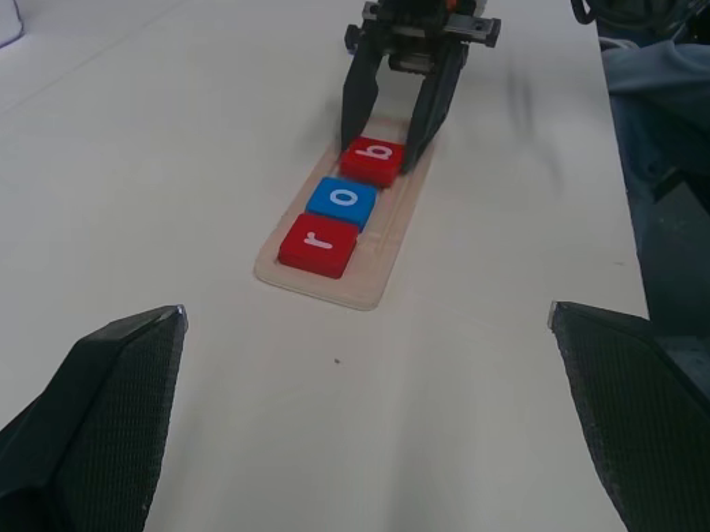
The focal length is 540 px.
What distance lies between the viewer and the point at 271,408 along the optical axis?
0.642 ft

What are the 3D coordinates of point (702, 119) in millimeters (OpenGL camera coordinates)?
(561, 238, -901)

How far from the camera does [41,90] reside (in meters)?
0.342

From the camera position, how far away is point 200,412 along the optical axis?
19.1cm

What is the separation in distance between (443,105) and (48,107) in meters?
0.244

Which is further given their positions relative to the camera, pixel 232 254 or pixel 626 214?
pixel 626 214

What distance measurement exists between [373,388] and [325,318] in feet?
0.123

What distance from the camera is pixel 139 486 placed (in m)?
0.076

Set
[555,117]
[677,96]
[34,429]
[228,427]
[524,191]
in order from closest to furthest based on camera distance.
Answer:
[34,429]
[228,427]
[524,191]
[555,117]
[677,96]

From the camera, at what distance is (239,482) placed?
6.89 inches

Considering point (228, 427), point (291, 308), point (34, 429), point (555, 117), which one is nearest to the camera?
point (34, 429)

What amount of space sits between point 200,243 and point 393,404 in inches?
4.63

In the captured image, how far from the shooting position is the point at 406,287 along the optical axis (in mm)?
247

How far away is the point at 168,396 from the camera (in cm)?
9.1

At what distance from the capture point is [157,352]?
86 millimetres

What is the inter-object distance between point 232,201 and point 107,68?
18.5cm

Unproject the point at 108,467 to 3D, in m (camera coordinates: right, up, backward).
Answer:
(-0.031, -0.026, -0.067)

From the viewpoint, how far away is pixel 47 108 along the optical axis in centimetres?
32.8

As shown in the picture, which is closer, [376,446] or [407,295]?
[376,446]

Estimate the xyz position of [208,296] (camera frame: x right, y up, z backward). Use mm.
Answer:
(-63, -13, -229)

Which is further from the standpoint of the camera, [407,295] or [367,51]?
[367,51]

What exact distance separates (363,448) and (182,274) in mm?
111

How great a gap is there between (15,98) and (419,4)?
25.7cm
